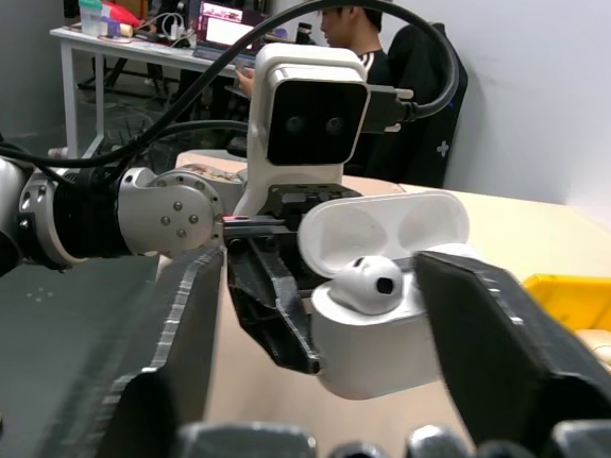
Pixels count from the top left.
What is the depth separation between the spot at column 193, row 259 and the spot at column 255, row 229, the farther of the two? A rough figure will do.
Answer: 3 inches
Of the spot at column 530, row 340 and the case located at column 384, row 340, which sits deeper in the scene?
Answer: the case located at column 384, row 340
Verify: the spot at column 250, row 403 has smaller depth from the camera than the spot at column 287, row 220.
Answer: no
